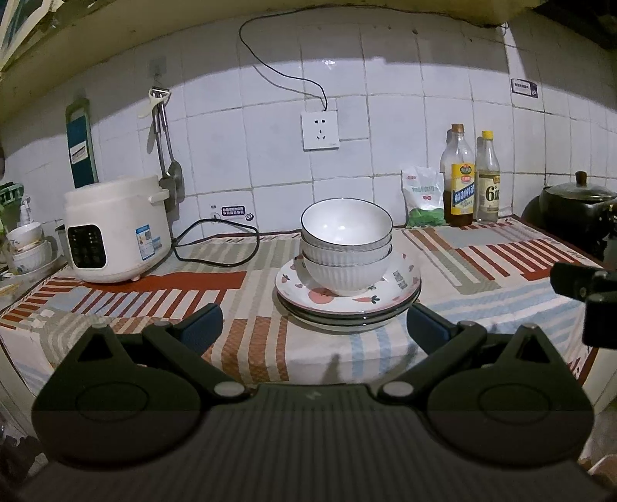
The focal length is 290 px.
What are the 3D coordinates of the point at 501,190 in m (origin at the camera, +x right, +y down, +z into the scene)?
(0.557, -0.139, 0.702)

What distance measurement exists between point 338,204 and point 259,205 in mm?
347

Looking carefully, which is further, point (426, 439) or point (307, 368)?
point (307, 368)

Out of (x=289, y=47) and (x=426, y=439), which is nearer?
(x=426, y=439)

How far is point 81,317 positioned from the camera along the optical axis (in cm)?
37.9

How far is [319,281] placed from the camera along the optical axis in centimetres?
35.9

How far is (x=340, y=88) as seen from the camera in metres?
0.620

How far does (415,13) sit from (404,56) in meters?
0.145

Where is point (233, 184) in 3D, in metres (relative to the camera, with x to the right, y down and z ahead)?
(-0.194, -0.136, 0.691)

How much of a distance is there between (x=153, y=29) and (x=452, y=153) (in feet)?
2.671

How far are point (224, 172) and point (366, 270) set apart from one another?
489mm

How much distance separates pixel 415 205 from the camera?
0.675 meters

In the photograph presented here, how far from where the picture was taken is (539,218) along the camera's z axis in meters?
0.633

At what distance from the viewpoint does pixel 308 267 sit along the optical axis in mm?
364

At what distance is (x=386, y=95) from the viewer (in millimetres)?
625

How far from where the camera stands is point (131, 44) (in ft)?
1.721

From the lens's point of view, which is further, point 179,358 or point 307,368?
point 307,368

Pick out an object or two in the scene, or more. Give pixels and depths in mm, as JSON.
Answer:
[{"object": "white bowls", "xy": [347, 247], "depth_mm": 322}, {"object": "striped cloth", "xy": [239, 332], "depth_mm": 354}, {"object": "white rice cooker", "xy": [116, 228], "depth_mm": 455}, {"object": "ladle", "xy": [170, 155], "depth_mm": 657}, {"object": "tabletop", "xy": [501, 270], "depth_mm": 422}, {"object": "plates", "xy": [349, 301], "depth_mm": 367}]
